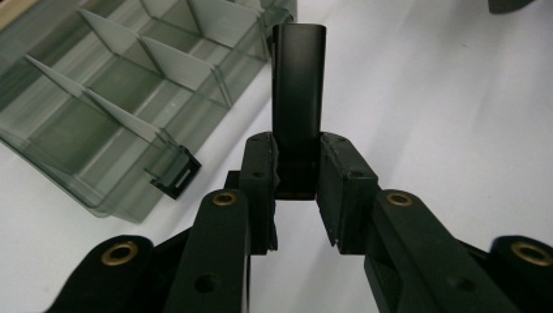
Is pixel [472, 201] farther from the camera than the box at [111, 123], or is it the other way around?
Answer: box at [111, 123]
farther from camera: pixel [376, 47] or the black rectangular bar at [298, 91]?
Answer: pixel [376, 47]
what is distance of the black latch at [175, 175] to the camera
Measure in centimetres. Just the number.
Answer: 16.0
